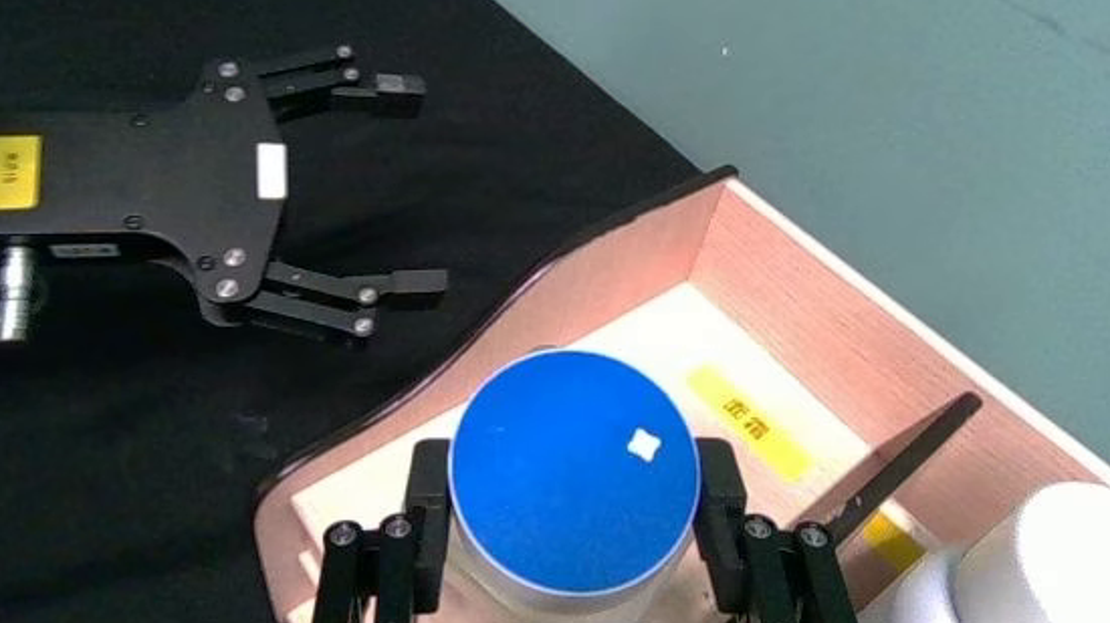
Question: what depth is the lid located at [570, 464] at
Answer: Approximately 14.7 cm.

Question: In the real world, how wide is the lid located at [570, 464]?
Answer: The lid located at [570, 464]: about 4.6 cm.

